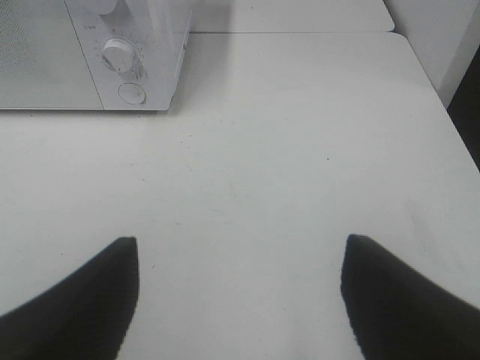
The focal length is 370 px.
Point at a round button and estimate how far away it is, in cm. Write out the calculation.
Location: (133, 93)
Opposite edges: (118, 93), (145, 93)
Span in the image = 145 - 118 = 27 px
Real span ~ 3.6 cm
Depth = focal length * real span / span in the image = 370 * 3.6 / 27 = 49.3 cm
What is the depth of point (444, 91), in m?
0.58
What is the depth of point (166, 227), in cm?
42.4
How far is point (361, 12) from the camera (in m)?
0.76
